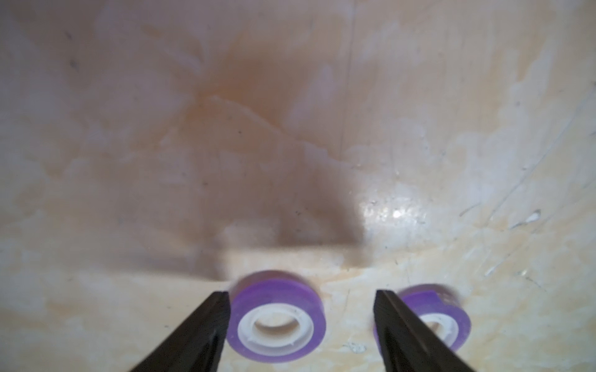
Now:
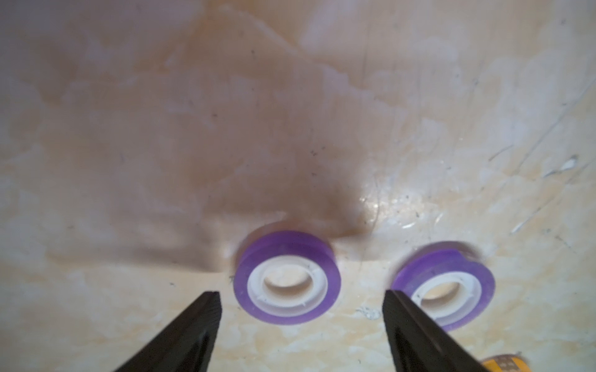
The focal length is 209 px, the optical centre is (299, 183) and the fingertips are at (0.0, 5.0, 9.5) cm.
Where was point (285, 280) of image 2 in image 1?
[274, 320]
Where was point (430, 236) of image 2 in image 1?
[409, 280]
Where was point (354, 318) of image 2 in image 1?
[341, 352]
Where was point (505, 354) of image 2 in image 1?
out of view
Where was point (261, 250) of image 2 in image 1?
[251, 297]
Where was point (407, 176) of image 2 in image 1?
[385, 230]
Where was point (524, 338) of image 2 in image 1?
[504, 366]
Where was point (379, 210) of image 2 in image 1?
[361, 259]
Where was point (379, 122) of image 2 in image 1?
[357, 187]
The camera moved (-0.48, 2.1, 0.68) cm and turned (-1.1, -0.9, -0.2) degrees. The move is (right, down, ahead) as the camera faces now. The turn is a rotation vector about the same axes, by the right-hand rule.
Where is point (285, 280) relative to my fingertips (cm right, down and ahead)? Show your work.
Match in image 1: (274, 320)
Lens distortion: small
Without the rotation = (274, 320) rotated by (1.1, 0.9, 0.2) degrees = (277, 314)
Shift in y = 314 - 280 = 34 px
Pixels from centre = 314 - 183 = 131 px
Depth = (focal length * move down - pixels from centre * move ahead) / shift = (209 * 2.1 - 131 * 0.68) / 34 = (438.9 - 89.08) / 34 = 349.82 / 34 = 10.3 cm
Right of the camera ~ -0.7 cm
Down from the camera ~ 4.4 cm
Offset = (right, down, depth) - fingertips = (-0.7, 4.4, 10.3) - (0.0, 5.0, 9.5) = (-0.7, -0.6, 0.8) cm
Would closing now pinch that exact spot? maybe
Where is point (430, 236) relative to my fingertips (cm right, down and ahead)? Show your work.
Match in image 1: (409, 280)
Lens distortion: small
Without the rotation = (409, 280) rotated by (1.1, 0.9, 0.2) degrees = (412, 276)
Shift in y = 276 - 236 = 40 px
Pixels from centre = 276 - 183 = 93 px
Depth = (focal length * move down - pixels from centre * move ahead) / shift = (209 * 2.1 - 93 * 0.68) / 40 = (438.9 - 63.24) / 40 = 375.66 / 40 = 9.4 cm
Right of the camera ~ 5.9 cm
Down from the camera ~ 2.2 cm
Offset = (right, down, depth) - fingertips = (5.9, 2.2, 9.4) - (0.0, 5.0, 9.5) = (5.9, -2.8, -0.1) cm
Would closing now pinch that exact spot? no
